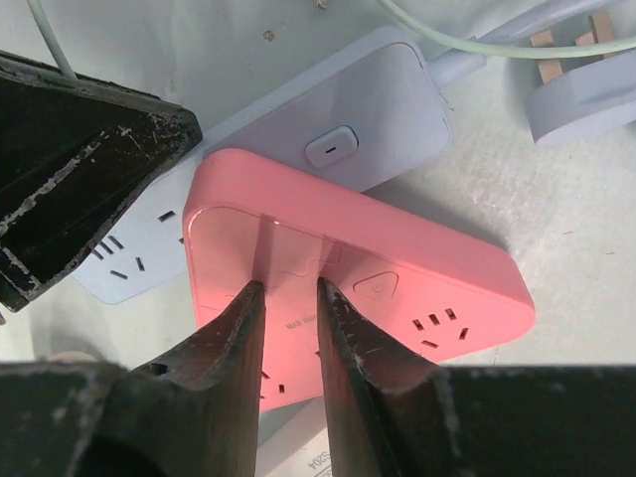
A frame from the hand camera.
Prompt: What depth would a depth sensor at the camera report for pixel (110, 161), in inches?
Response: Estimated at 5.2 inches.

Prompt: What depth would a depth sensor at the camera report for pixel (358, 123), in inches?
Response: Estimated at 5.8 inches.

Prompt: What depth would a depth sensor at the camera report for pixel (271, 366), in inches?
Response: Estimated at 7.0 inches.

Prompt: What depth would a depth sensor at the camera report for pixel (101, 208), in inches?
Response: Estimated at 5.2 inches.

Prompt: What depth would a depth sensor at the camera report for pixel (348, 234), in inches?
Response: Estimated at 5.4 inches.

